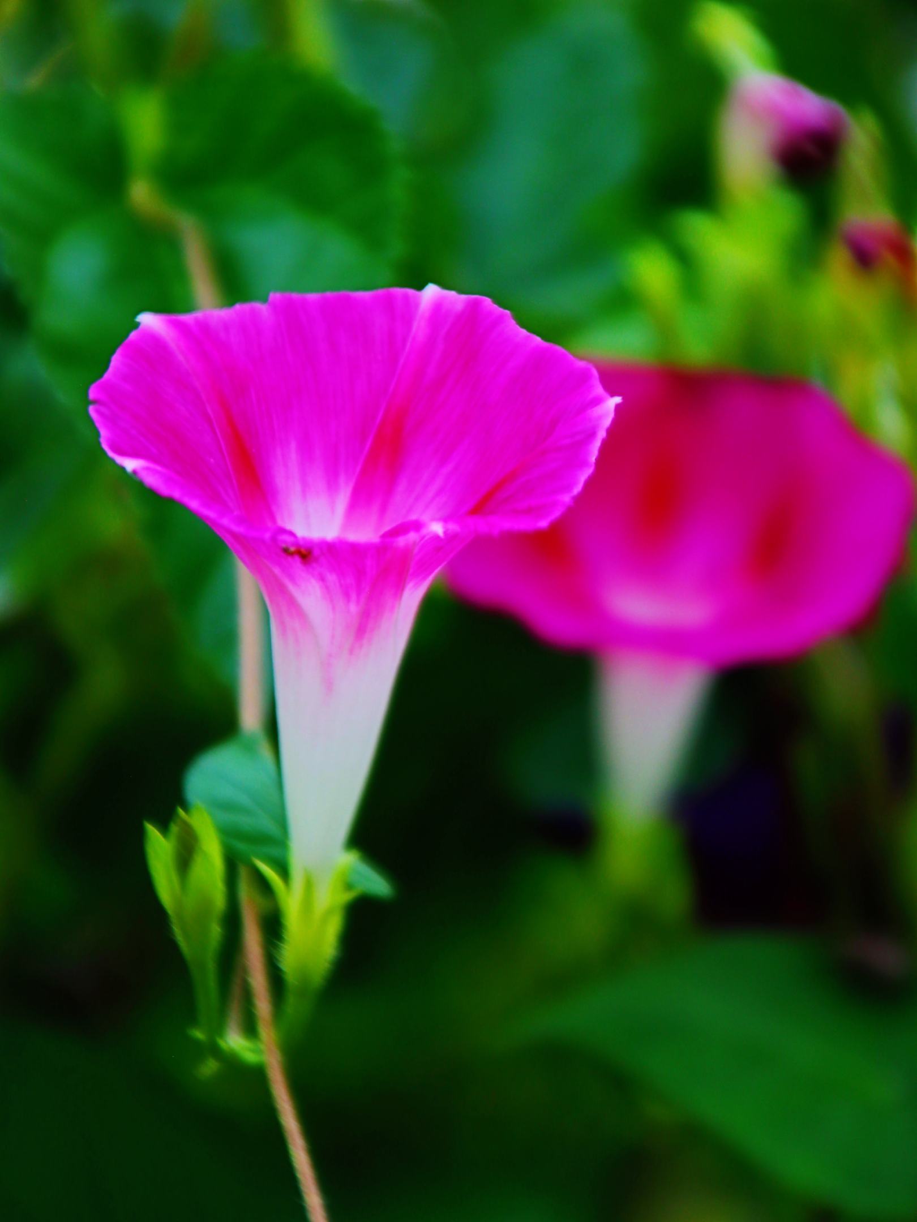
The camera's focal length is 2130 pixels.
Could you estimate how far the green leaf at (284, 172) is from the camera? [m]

0.322m from the camera.

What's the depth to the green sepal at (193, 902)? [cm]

Around 22.8cm.

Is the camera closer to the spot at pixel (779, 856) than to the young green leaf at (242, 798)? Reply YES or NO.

NO

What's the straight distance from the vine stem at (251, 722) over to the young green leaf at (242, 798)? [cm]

roughly 2.1cm

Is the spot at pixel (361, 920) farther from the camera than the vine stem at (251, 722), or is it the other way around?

Farther: the spot at pixel (361, 920)

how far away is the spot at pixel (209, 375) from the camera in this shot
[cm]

I'd estimate 23.0cm.

